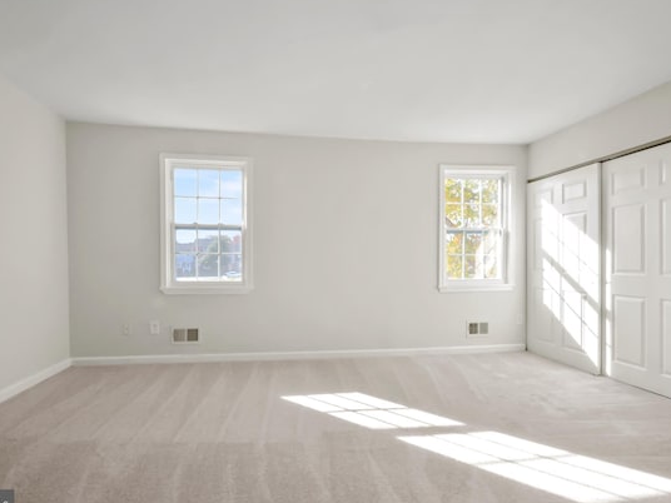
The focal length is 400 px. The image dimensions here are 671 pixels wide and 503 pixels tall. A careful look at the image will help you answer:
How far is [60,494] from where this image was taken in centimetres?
202

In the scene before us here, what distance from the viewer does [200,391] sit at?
3647mm

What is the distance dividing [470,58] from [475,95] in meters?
0.74

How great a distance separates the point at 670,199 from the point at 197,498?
4191 mm

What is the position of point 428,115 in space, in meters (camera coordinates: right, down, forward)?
(0.96, -1.41, 4.17)

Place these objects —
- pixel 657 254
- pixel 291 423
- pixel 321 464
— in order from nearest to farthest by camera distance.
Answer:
pixel 321 464 → pixel 291 423 → pixel 657 254

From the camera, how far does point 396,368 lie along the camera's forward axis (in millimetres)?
4438

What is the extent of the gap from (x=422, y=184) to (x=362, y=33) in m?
2.71

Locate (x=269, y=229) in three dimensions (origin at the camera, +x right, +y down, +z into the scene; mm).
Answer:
(-793, -264, 4790)

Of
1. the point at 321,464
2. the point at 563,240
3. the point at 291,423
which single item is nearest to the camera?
the point at 321,464

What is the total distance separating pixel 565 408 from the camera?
129 inches

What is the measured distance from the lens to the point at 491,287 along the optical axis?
17.1 ft

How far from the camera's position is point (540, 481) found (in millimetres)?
2202

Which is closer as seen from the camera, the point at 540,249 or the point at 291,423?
the point at 291,423

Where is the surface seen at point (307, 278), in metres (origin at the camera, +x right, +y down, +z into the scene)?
(-0.35, 0.33, 4.86)

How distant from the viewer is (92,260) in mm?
4432

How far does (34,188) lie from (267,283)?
8.21ft

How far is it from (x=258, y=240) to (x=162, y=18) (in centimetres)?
267

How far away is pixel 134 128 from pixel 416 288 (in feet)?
12.6

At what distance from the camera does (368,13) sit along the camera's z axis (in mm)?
2412

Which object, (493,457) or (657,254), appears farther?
(657,254)

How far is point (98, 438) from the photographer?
2.65m

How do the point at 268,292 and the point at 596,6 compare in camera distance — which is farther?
the point at 268,292
